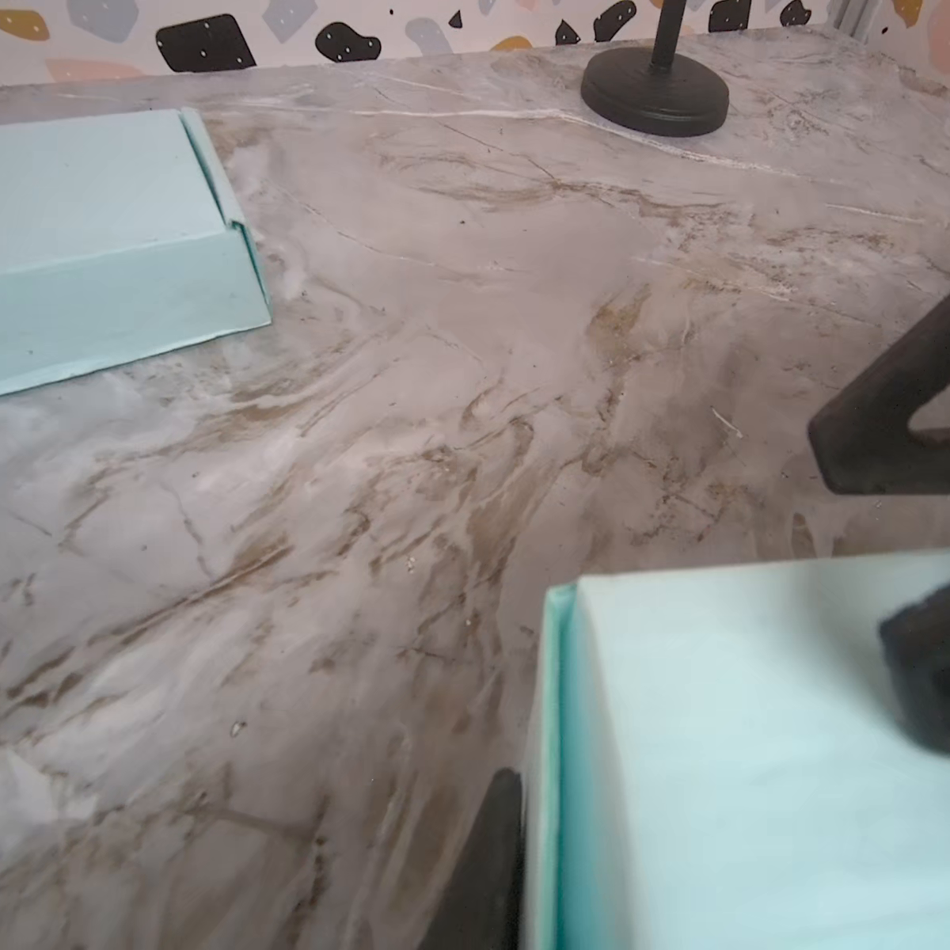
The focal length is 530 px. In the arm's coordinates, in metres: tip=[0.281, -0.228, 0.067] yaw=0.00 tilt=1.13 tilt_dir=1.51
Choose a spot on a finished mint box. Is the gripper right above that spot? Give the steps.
Finished mint box: pixel (11, 246)
Spot straight below the gripper: (523, 853)
Error right in the image ≈ -0.186 m
Error up in the image ≈ 0.163 m
Image right, in the arm's axes = (cos(yaw), sin(yaw)) = (cos(0.00), sin(0.00)) = (1.000, 0.000)
Image up, in the arm's axes = (-sin(yaw), cos(yaw)) = (0.000, 1.000)
Move = error right * image right + error up * image up = -0.186 * (1.000, 0.000) + 0.163 * (0.000, 1.000) = (-0.186, 0.163) m
Goal = tip + move = (0.281, -0.228) + (-0.186, 0.163) = (0.095, -0.065) m
Distance to move = sqrt((-0.186)^2 + 0.163^2) = 0.247 m
Lined up (within 0.02 m)? 0.247 >= 0.02, so no
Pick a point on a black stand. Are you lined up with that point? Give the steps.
Black stand: pixel (656, 89)
Spot straight below the gripper: (523, 853)
Error right in the image ≈ 0.082 m
Error up in the image ≈ 0.441 m
Image right, in the arm's axes = (cos(yaw), sin(yaw)) = (cos(0.00), sin(0.00)) = (1.000, 0.000)
Image up, in the arm's axes = (-sin(yaw), cos(yaw)) = (0.000, 1.000)
Move = error right * image right + error up * image up = 0.082 * (1.000, 0.000) + 0.441 * (0.000, 1.000) = (0.082, 0.441) m
Goal = tip + move = (0.281, -0.228) + (0.082, 0.441) = (0.363, 0.213) m
Distance to move = sqrt(0.082^2 + 0.441^2) = 0.449 m
Lined up (within 0.02 m)? 0.449 >= 0.02, so no
